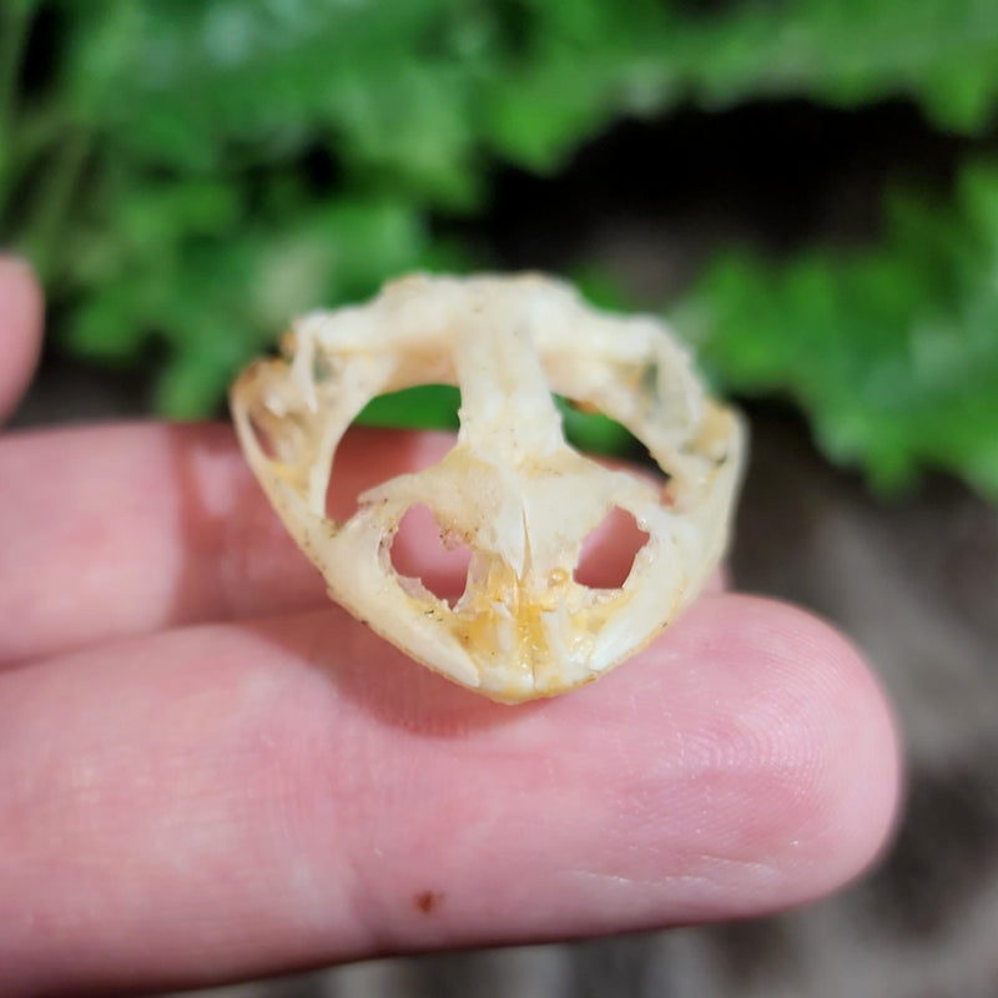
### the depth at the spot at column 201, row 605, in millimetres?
114

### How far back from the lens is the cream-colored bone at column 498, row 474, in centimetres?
9

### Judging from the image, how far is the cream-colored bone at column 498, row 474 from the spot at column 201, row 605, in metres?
0.03

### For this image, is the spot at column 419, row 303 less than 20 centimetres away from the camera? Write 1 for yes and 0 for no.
1

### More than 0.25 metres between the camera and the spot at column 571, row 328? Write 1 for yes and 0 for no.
0

